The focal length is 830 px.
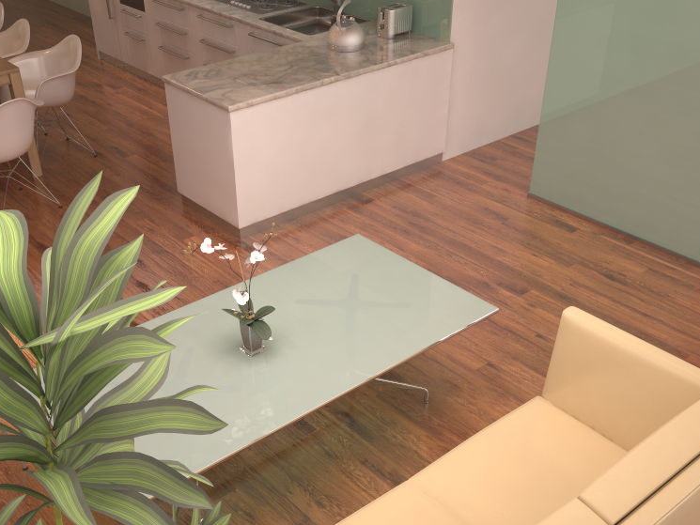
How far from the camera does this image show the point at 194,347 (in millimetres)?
3428

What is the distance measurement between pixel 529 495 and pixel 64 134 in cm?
530

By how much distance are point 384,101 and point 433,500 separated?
11.5 ft

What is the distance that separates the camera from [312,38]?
618cm

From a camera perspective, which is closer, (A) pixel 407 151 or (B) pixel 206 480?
(B) pixel 206 480

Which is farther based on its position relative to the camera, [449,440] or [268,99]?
[268,99]

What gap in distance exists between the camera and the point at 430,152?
6.36 m

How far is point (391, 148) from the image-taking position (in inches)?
238

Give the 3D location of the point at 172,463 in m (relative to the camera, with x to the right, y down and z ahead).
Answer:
(-0.35, 0.40, 1.60)

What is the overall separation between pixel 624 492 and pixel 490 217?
348 cm

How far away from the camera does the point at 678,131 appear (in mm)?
5010

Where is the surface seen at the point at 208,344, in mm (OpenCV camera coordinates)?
(-597, 343, 3453)

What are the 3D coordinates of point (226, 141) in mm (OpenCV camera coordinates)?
(-749, -731, 5121)

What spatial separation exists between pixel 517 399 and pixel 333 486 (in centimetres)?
108

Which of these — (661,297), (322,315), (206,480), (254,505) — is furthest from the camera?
(661,297)

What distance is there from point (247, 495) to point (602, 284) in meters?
2.61

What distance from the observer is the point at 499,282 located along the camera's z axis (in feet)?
16.4

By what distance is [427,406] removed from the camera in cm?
398

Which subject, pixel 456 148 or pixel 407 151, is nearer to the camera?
pixel 407 151

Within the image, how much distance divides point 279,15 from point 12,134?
7.92 ft

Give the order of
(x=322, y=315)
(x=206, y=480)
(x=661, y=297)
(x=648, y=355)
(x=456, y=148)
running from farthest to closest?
(x=456, y=148), (x=661, y=297), (x=322, y=315), (x=648, y=355), (x=206, y=480)

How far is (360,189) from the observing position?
6.02m

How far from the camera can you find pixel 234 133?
16.6 feet
